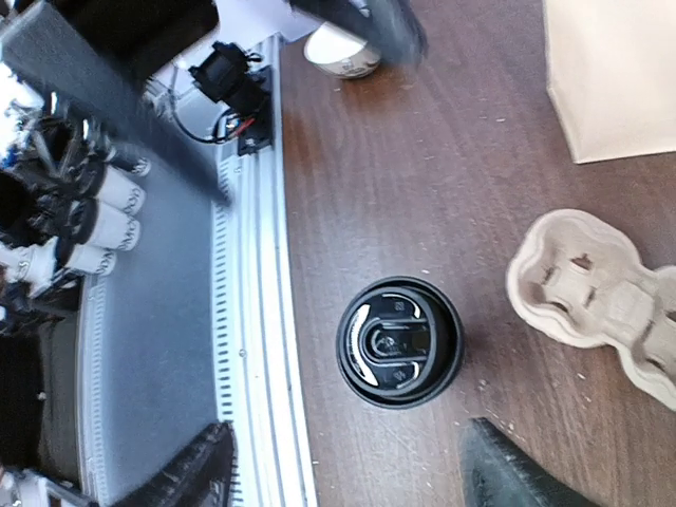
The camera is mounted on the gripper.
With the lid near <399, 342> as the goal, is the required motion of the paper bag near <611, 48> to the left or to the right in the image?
left
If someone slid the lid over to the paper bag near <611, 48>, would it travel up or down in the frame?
up
